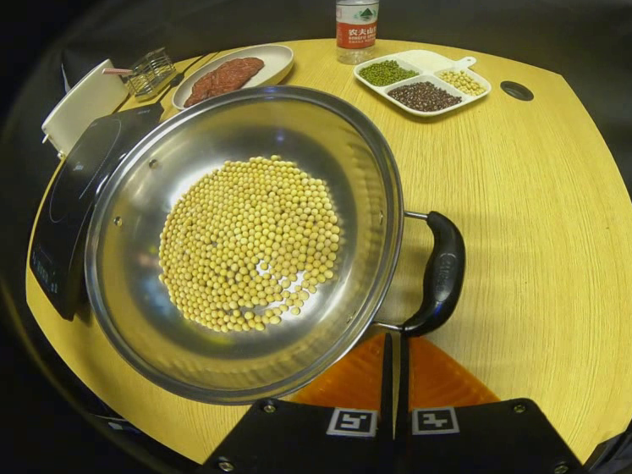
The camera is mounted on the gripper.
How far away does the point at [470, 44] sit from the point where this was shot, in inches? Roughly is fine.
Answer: 13 in
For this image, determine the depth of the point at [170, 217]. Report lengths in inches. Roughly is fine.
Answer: 10 in
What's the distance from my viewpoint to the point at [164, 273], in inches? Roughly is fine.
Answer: 9 in
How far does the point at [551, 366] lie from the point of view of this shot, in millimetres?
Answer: 135 mm
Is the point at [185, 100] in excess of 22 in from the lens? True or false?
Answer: false
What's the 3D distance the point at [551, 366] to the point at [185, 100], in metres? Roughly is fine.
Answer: 0.61 m
